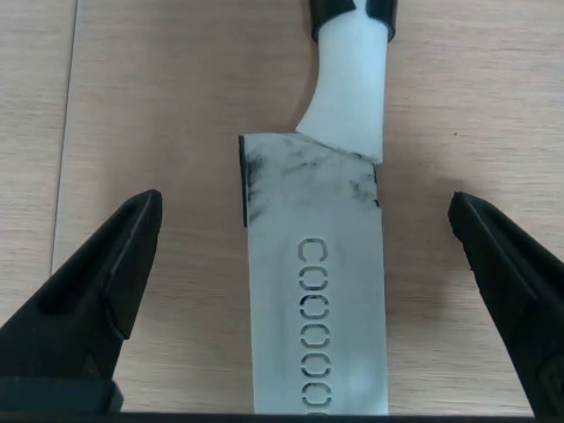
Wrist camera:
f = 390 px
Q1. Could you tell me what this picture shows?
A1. Two open black gripper fingers are on either side of a flat, pale grey strip with a row of rounded outlines and dark smudges, which meets a white piece with a dark end on a light wood-grain surface.

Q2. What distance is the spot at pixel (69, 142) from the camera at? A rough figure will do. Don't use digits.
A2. One hundred fifty-three millimetres.

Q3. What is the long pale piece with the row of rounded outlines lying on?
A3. A light wood-look surface

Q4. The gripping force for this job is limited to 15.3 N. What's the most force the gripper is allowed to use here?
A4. The gripping force is limited to 15.3 N.

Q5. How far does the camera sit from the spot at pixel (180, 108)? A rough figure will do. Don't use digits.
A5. One hundred fifty-four millimetres.

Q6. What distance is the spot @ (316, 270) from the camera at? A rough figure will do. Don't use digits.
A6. One hundred twenty-three millimetres.

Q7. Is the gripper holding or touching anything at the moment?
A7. No, its two black fingers are open and don't appear to be holding anything.

